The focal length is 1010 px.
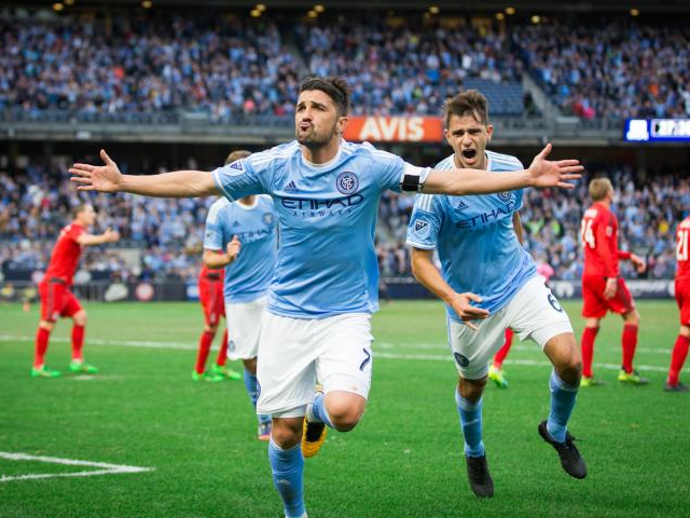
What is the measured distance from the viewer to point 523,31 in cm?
5434

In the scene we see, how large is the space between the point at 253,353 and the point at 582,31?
47943 mm

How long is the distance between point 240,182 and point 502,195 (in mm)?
2046

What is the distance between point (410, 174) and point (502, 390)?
284 inches

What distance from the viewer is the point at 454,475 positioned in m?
7.88

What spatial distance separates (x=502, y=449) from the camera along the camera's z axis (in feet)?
29.0

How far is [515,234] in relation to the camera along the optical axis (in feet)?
25.3

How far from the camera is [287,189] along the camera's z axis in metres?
6.30

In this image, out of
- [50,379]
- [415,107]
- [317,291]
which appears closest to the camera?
[317,291]

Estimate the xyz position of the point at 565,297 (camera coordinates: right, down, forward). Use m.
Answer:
(8.79, 1.53, 40.43)

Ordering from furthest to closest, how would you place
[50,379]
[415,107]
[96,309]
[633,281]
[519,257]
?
[415,107] > [633,281] > [96,309] > [50,379] > [519,257]

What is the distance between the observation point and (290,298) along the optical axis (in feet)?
21.0

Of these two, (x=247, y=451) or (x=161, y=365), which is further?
(x=161, y=365)

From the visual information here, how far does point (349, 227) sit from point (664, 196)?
42546mm

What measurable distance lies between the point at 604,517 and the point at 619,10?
2060 inches

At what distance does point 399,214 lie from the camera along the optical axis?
152 ft

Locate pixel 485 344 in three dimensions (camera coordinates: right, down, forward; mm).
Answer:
(1022, 623, 7362)

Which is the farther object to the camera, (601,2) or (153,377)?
(601,2)

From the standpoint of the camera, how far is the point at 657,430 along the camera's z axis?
9.71 m

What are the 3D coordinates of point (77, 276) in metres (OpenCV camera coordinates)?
(-10.24, 0.68, 38.65)

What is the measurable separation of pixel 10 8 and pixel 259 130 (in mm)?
15444

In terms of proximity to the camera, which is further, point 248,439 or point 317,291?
point 248,439

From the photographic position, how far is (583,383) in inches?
529
